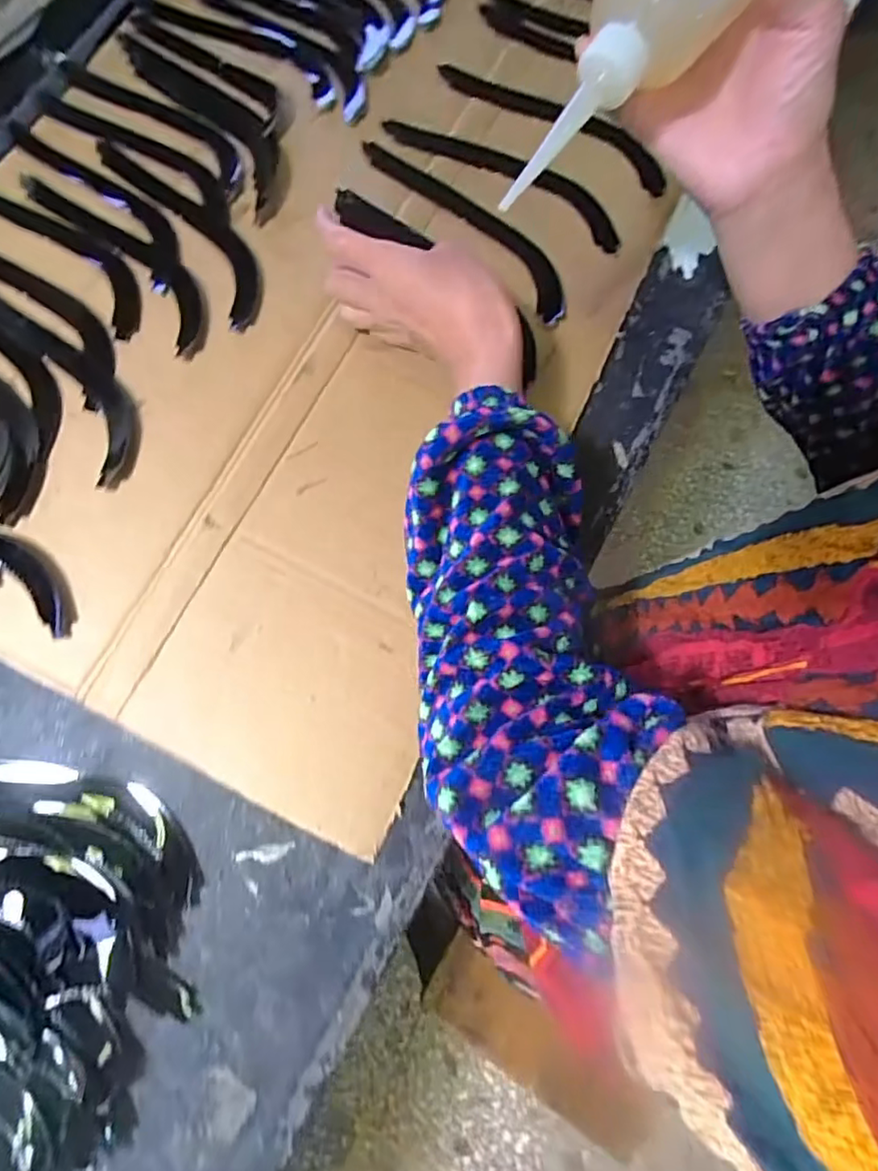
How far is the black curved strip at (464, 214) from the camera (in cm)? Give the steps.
Opposite edges: (371, 142), (563, 315)
True span ≈ 19.3 cm
Apparent span = √((563 − 371)² + (315 − 142)²) = 258 px
Focal length ≈ 590 px
Distance = focal length × true span ÷ apparent span = 590 × 19.3 ÷ 258 = 44.1 cm
